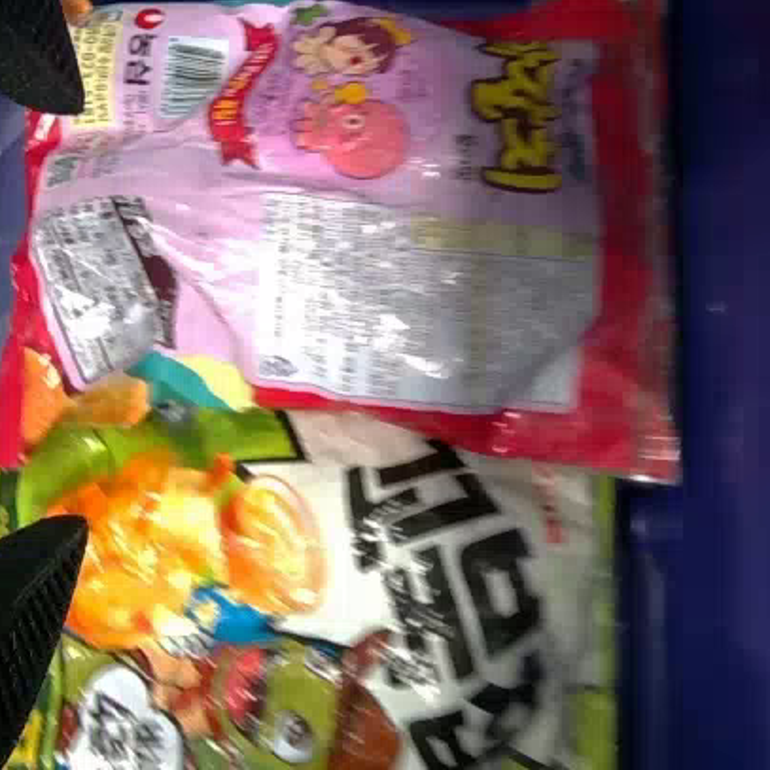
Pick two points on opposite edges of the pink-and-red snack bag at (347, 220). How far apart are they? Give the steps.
Actual span ≈ 20.6 cm
Endpoints: (31, 220), (665, 220)
Apparent span = 665 - 31 = 634 px
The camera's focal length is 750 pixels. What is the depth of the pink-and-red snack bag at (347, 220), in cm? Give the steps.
Depth = focal length * actual span / apparent span = 750 * 20.6 / 634 = 24.4 cm
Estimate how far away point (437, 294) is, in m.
0.231
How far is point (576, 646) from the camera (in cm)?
25.7
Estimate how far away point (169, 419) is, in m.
0.257
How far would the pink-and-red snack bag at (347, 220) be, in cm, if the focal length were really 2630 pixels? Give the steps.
Depth = focal length * actual span / apparent span = 2630 * 20.6 / 634 = 85.5 cm
